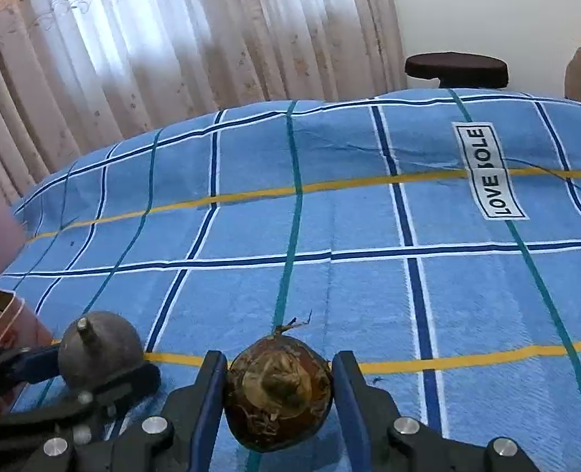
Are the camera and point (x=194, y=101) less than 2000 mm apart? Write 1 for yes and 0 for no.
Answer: 1
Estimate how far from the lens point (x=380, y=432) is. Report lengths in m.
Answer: Looks like 0.072 m.
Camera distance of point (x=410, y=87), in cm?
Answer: About 210.9 cm from the camera.
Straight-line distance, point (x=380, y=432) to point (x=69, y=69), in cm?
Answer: roughly 117.2 cm
